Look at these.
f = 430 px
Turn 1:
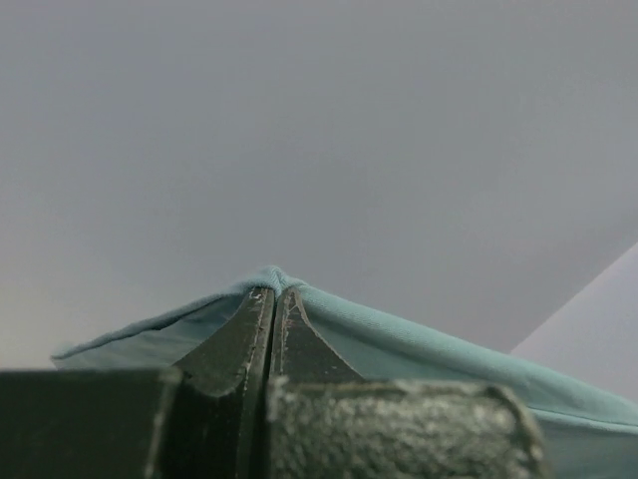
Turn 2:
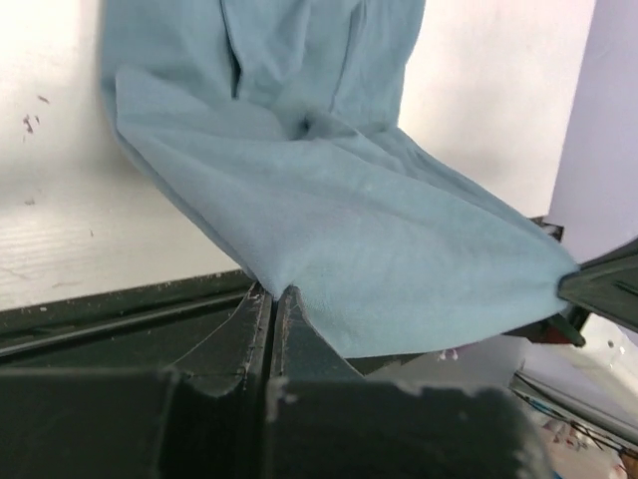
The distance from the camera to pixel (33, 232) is 24.2 cm.
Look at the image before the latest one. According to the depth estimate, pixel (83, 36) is 34.5 cm from the camera.
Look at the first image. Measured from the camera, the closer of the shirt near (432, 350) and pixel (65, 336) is the shirt near (432, 350).
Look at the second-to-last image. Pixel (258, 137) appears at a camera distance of 44.9 cm.
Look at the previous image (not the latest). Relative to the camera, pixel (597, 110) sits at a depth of 57.8 cm.
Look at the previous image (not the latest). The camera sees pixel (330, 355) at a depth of 8.5 cm.
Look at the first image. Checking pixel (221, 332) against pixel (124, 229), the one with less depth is pixel (221, 332).
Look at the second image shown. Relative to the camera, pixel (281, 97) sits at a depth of 31.9 cm.
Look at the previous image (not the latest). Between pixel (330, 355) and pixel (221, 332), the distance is 2.7 cm.
